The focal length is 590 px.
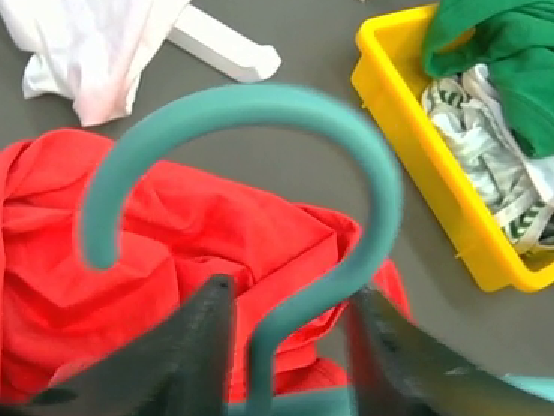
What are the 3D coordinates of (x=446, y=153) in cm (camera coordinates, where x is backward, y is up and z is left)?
(-43.5, 4.1, -12.7)

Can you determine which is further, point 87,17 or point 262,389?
point 87,17

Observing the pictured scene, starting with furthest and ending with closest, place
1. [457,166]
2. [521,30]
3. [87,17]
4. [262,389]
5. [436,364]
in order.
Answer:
[521,30], [457,166], [87,17], [262,389], [436,364]

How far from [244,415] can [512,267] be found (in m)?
0.327

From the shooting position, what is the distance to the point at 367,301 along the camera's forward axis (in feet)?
0.397

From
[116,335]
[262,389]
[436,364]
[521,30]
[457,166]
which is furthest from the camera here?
[521,30]

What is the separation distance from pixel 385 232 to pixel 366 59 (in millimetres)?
395

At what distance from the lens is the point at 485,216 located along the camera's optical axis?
0.420 meters

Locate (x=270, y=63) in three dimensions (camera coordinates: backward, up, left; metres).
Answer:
(-0.473, 0.116, 0.005)

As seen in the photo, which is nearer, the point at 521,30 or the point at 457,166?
the point at 457,166

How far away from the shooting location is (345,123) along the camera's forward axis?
0.095 meters

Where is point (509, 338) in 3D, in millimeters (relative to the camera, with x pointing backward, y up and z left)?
(-456, -103, -183)

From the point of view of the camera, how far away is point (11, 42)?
0.443m

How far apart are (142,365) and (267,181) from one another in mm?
370

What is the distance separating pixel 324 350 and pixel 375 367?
1.052 ft

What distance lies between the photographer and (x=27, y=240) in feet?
1.015

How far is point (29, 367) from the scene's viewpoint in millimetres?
298

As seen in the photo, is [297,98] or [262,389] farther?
[262,389]

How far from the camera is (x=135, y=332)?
0.343 meters

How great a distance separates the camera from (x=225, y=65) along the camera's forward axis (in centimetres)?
47.7

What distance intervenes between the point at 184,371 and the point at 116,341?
26.4 centimetres

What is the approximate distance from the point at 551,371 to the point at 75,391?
460mm

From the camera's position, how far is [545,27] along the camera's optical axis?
1.502 feet
